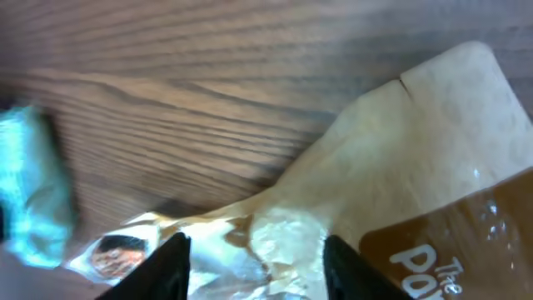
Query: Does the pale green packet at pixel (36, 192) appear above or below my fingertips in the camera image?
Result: Above.
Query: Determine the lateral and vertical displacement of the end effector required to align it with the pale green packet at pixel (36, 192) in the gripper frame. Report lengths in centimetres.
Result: 16.6 cm left; 3.8 cm down.
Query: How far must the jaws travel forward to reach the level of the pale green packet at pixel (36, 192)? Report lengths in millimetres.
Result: 90 mm.
